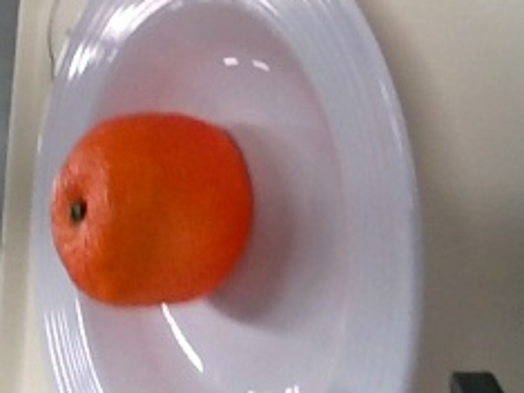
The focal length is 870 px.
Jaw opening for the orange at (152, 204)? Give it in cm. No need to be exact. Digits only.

6

